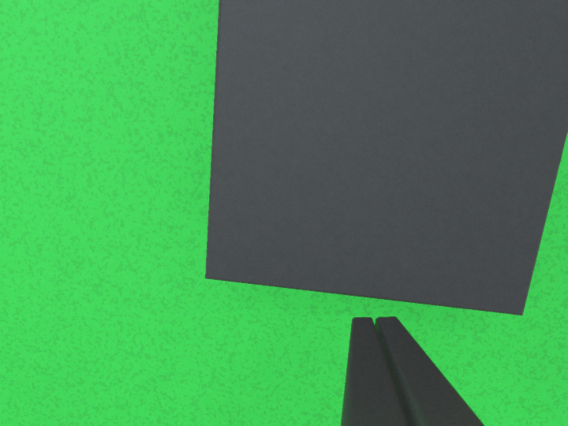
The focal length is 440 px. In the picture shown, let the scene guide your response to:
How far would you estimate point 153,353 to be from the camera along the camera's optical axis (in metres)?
0.141

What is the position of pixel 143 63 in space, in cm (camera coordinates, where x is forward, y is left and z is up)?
(12.0, 3.8, 4.0)

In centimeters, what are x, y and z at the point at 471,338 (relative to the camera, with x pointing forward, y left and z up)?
(13.1, -5.5, -3.7)

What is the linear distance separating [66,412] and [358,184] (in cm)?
12.7

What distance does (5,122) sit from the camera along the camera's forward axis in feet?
0.415

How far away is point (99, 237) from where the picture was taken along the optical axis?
0.436ft

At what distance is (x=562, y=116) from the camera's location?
3.47 inches

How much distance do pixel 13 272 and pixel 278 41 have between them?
0.110 m

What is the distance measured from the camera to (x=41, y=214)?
5.22 inches

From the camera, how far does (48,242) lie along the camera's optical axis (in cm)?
13.5

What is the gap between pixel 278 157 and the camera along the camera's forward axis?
0.095 metres

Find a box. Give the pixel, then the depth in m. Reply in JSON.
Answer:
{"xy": [387, 147], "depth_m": 0.092}

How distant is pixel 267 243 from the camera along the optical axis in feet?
0.326

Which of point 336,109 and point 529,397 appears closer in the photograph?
point 336,109

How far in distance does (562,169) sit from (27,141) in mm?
148

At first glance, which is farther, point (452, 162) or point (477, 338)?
point (477, 338)

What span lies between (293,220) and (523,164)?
0.049 meters

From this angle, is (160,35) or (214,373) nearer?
(160,35)
